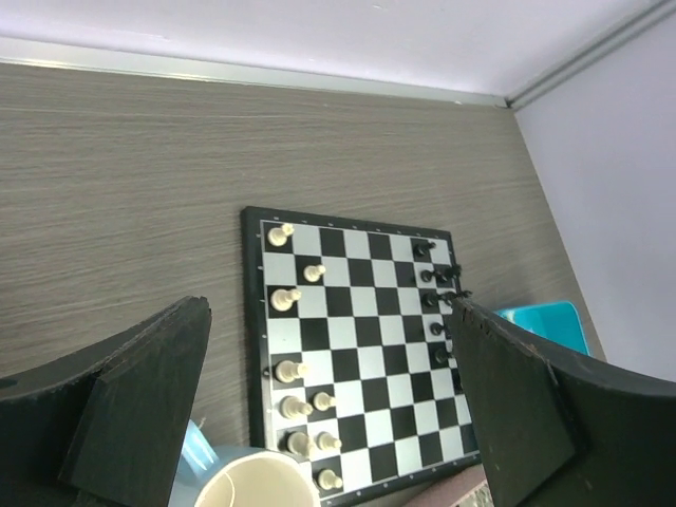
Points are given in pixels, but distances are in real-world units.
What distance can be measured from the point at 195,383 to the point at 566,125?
0.81 m

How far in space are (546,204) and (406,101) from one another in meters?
0.34

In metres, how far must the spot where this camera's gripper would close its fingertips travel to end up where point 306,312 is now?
0.25

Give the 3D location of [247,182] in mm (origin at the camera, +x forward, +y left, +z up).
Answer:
(423, 93, 75)

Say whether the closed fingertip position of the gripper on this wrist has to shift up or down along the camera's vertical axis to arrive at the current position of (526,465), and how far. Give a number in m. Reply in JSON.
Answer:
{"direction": "down", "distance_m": 0.029}

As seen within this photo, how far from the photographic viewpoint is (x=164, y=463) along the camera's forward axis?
10.9cm

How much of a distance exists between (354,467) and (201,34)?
1.488 ft

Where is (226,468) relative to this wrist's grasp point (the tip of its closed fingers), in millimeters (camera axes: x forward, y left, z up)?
(87, 61, -104)

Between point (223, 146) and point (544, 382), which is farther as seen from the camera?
point (223, 146)

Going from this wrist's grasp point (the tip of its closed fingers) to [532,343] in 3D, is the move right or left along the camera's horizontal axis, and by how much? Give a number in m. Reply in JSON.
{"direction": "right", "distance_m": 0.049}

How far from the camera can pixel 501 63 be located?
0.67 meters

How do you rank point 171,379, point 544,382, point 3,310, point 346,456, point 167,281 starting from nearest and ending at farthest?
point 544,382, point 171,379, point 3,310, point 167,281, point 346,456

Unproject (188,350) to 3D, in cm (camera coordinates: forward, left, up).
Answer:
(12.7, 4.6, -2.9)

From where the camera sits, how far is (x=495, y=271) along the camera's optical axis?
0.61m

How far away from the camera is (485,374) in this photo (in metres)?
0.12

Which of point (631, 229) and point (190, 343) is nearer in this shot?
point (190, 343)

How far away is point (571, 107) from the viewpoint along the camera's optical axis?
734mm

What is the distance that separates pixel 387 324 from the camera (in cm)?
44.8

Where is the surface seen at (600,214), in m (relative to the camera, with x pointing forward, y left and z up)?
(0.728, -0.463, 0.072)

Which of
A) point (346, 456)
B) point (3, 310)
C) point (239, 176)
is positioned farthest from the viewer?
point (239, 176)

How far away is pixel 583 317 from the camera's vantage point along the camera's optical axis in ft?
2.36

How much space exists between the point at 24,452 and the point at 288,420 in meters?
0.32

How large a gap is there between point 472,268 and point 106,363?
0.55 m

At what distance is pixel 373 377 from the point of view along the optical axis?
0.42 metres

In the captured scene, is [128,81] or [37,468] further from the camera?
[128,81]

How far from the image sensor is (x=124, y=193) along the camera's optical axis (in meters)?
0.35

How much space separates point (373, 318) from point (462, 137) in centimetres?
37.0
